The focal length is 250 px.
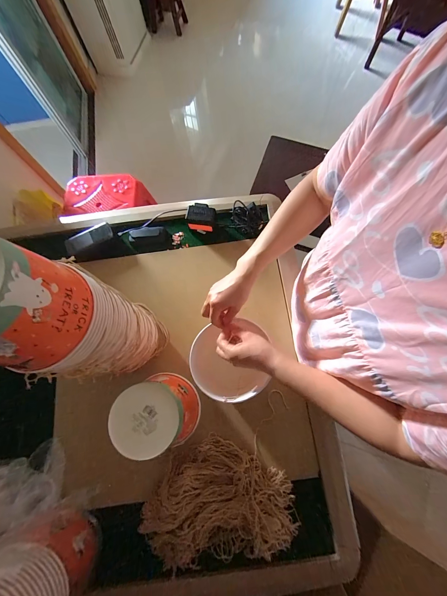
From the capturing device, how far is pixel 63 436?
0.554 metres

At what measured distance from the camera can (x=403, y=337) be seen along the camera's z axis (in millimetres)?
251

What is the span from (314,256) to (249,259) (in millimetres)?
110

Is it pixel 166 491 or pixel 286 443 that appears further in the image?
pixel 286 443

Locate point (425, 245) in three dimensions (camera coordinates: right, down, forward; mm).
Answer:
(189, -49, 227)

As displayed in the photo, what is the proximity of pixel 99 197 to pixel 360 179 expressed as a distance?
0.971 m

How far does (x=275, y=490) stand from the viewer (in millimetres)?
499

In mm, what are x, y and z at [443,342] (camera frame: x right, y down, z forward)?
(198, 40, 214)

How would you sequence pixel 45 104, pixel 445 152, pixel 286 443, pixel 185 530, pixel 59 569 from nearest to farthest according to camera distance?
pixel 445 152
pixel 59 569
pixel 185 530
pixel 286 443
pixel 45 104

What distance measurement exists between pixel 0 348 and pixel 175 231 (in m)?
0.527

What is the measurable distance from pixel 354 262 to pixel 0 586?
633 mm

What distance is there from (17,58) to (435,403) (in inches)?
93.91

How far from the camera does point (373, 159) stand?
27.3 cm

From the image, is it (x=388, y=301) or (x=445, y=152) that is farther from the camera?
(x=388, y=301)

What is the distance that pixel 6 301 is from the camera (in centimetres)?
24.9

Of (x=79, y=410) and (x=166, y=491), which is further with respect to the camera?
(x=79, y=410)

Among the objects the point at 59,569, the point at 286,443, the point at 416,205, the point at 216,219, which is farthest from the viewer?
the point at 216,219

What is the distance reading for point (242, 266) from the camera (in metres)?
0.446

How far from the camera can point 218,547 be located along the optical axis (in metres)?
0.470

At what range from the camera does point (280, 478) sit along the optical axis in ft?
1.680

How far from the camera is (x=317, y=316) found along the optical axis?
40.2 centimetres

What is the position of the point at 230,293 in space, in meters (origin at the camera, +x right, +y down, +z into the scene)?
(0.012, -0.008, 0.443)

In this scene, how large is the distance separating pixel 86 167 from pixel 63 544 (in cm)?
212.3
